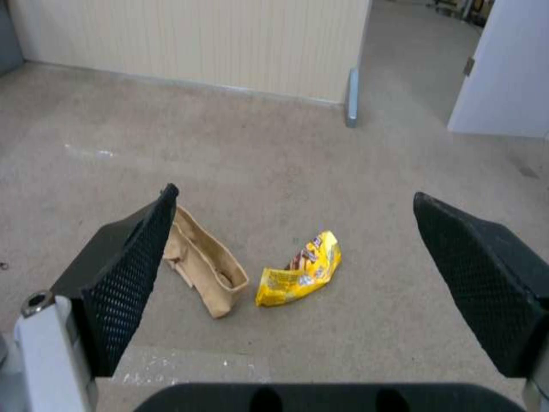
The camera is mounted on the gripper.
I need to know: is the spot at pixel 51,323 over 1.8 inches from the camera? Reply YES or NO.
YES.
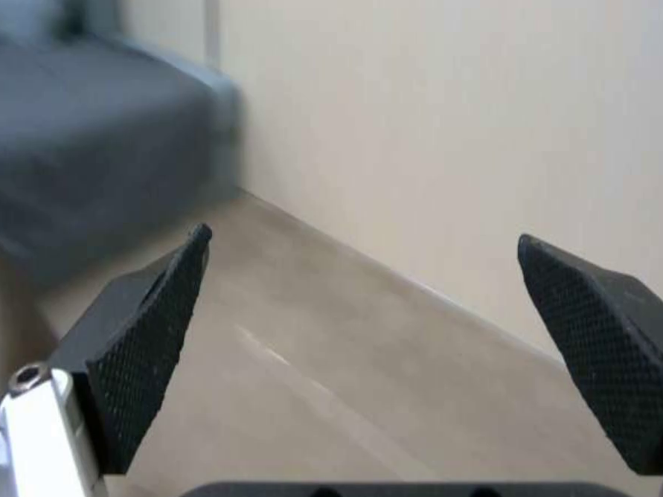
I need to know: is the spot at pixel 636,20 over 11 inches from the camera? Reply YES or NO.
YES.
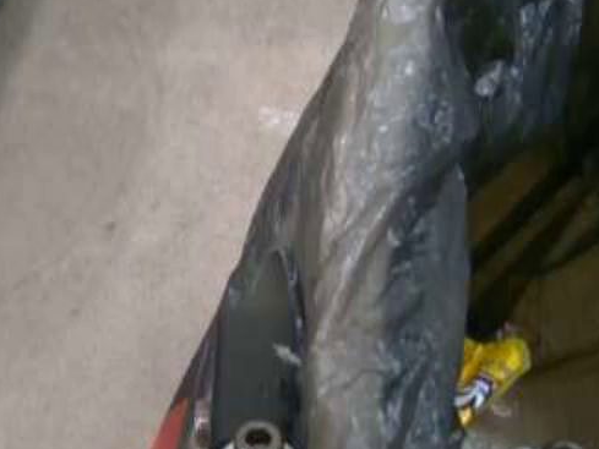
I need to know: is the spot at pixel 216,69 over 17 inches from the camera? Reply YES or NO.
YES.
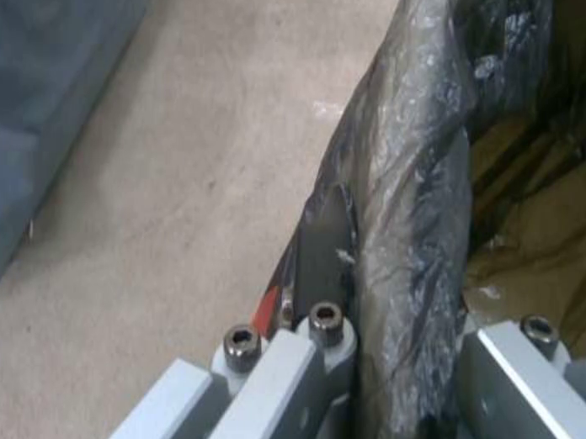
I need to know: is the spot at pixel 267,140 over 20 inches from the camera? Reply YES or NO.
YES.
